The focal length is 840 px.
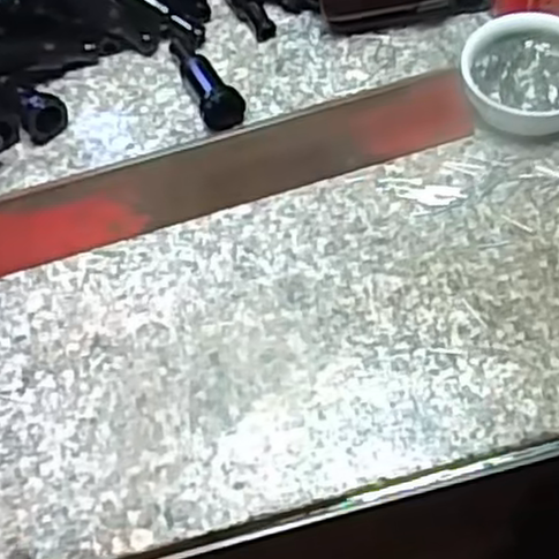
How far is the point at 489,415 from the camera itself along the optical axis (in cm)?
35.7

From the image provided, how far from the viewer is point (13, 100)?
1.519 feet

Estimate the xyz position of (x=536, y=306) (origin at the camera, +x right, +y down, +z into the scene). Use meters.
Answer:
(0.119, 0.012, 0.382)

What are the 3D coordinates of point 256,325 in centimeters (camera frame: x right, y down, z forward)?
(-1.1, 2.1, 39.3)

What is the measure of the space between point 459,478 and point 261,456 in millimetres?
84

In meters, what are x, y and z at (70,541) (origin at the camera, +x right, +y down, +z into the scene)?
(-0.085, 0.107, 0.352)

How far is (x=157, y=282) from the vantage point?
0.411 m

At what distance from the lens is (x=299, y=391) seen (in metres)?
0.374

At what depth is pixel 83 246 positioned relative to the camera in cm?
42.6

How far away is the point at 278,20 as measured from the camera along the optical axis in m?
0.496

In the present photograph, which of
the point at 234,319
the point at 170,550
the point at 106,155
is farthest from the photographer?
the point at 106,155

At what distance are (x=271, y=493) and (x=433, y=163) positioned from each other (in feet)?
0.619

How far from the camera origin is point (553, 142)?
1.409ft

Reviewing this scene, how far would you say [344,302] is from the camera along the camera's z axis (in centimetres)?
39.4

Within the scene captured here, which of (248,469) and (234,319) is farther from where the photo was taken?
(234,319)

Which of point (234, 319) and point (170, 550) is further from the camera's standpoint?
point (234, 319)

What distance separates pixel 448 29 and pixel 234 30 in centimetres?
12.7

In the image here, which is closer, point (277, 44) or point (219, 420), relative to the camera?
point (219, 420)

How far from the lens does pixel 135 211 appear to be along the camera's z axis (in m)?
0.423

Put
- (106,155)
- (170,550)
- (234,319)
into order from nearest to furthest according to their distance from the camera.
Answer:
(170,550)
(234,319)
(106,155)

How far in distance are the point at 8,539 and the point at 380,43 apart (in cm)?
32.2

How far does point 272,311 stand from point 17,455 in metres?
0.128

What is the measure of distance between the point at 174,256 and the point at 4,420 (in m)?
0.108
